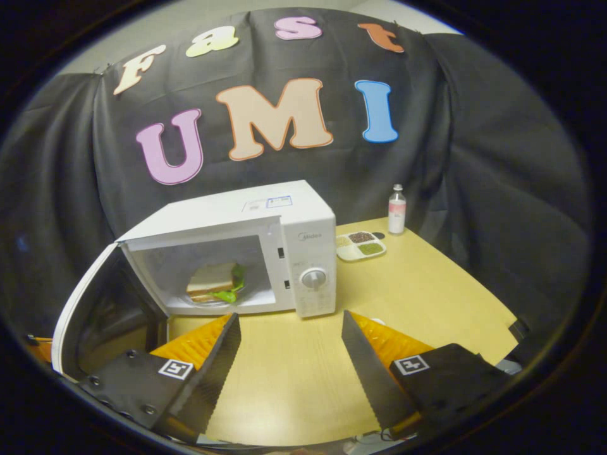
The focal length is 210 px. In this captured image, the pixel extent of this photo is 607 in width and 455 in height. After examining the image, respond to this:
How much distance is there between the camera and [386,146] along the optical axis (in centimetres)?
68.9

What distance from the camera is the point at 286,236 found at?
303 millimetres

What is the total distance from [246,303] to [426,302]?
16.16 inches

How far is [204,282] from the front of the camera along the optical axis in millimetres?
412

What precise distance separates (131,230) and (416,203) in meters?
1.038

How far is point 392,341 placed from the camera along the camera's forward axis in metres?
0.092

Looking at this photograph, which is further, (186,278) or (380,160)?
(380,160)

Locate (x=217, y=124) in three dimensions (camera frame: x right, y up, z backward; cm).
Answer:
(-28.9, 41.1, -57.7)

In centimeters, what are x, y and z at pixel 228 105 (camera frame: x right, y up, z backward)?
(-24.8, 48.5, -54.9)

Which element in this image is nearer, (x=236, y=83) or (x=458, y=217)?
(x=236, y=83)

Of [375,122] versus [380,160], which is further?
[380,160]

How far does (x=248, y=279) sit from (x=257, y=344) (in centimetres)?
19.1

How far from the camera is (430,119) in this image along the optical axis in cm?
62.5

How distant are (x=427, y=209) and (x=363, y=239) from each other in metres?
0.468

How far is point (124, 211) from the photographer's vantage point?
66.0 cm

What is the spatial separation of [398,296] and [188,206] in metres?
0.577

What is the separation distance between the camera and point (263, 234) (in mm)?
322

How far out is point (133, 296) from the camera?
0.288 m

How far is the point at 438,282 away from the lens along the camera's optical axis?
0.425 m

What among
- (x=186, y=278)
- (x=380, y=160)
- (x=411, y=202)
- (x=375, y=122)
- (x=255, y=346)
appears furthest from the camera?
(x=411, y=202)

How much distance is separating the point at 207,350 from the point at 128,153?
939 mm

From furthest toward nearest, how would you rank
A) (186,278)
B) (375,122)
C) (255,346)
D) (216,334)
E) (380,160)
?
(380,160) → (375,122) → (186,278) → (255,346) → (216,334)

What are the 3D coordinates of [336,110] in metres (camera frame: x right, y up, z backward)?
(0.127, 0.472, -0.607)
